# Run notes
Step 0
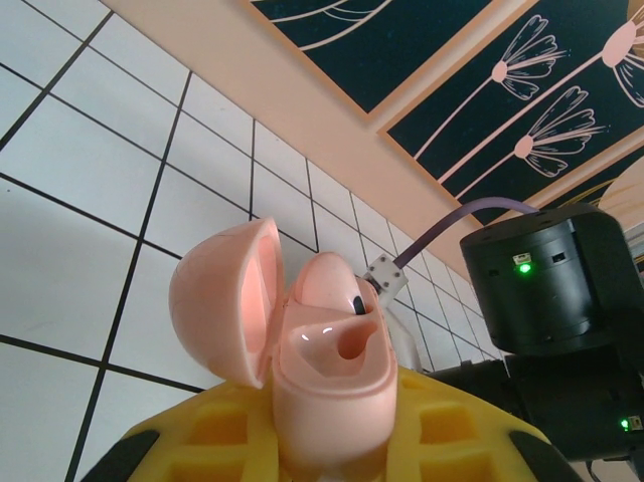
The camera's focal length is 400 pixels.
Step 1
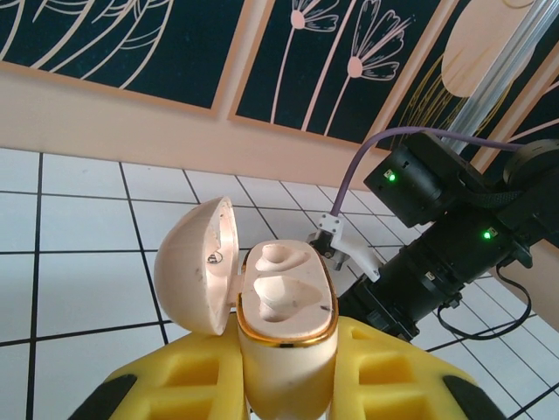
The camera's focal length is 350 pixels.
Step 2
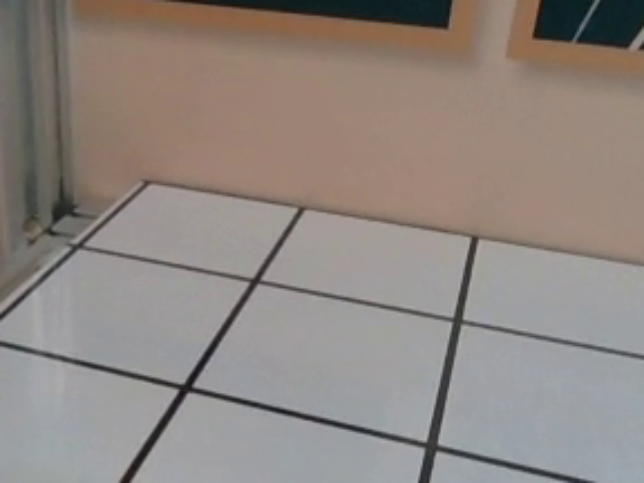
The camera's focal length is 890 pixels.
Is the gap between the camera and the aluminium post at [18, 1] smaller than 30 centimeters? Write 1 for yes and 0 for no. 0
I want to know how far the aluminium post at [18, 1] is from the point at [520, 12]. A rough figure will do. 27 centimeters.
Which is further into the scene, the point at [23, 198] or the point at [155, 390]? The point at [23, 198].
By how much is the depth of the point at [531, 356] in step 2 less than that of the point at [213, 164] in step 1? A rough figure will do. 20 centimeters.
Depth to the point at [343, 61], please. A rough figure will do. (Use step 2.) 50 centimeters.
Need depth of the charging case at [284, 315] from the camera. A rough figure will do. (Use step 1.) 8 centimeters.
